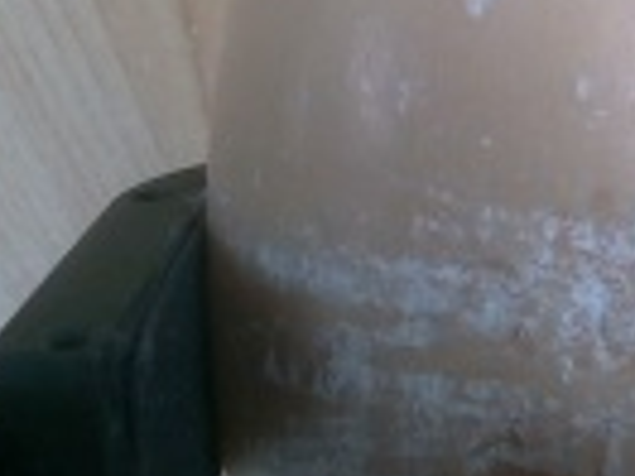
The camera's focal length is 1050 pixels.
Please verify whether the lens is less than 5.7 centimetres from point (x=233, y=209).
nope
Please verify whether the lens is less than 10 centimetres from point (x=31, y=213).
nope
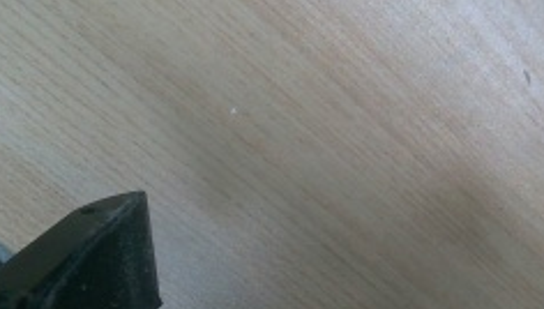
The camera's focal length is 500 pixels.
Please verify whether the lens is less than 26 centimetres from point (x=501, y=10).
yep
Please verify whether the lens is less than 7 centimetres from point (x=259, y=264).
nope
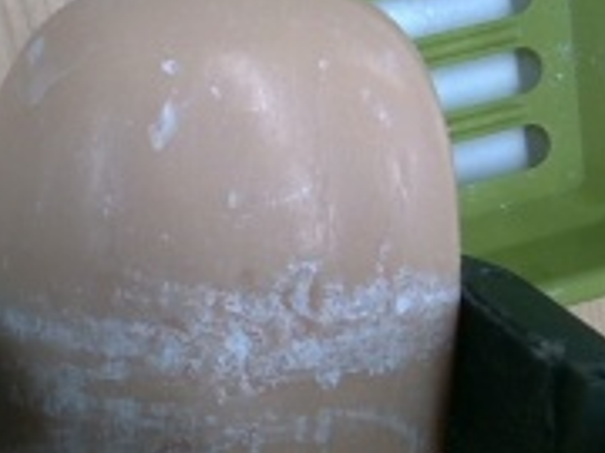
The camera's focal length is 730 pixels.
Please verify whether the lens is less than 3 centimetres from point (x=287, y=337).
nope
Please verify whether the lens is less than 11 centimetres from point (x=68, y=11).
yep
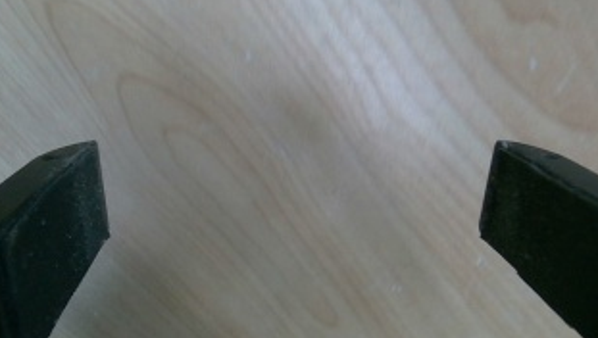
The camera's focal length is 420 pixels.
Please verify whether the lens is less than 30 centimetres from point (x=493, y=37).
yep
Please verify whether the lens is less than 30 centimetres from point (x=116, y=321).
yep
